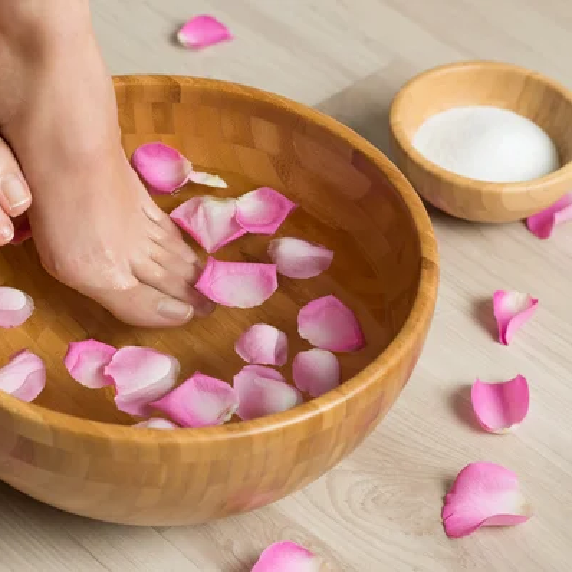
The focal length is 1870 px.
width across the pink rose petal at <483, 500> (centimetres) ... 4
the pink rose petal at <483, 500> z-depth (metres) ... 1.00
